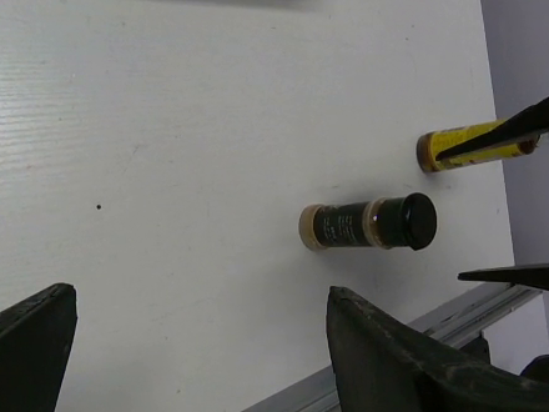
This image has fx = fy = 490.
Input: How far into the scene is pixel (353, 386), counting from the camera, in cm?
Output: In this image, the depth of pixel (353, 386) is roughly 11.8 cm.
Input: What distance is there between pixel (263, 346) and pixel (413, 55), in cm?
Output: A string stretched from pixel (263, 346) to pixel (413, 55) would measure 36.8 cm.
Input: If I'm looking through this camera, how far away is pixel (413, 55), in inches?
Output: Pixel (413, 55) appears at a camera distance of 22.4 in.
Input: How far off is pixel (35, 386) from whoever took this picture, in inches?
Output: Measured from the camera, pixel (35, 386) is 4.3 in away.
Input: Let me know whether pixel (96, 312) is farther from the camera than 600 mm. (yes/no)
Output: No.
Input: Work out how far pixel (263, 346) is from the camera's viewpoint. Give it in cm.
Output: The distance from the camera to pixel (263, 346) is 38.7 cm.
